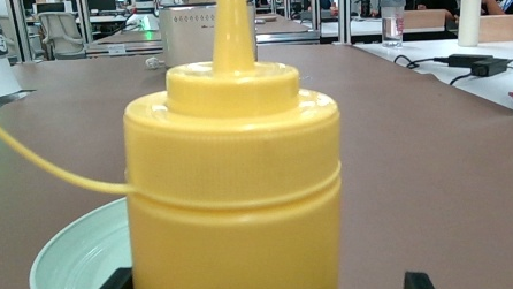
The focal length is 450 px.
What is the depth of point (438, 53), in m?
1.44
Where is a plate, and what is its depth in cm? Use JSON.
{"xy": [79, 258], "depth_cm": 32.7}
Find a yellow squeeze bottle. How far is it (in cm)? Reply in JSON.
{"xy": [232, 151], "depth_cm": 9.7}
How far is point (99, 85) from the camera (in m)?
1.07
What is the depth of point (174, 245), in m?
0.10
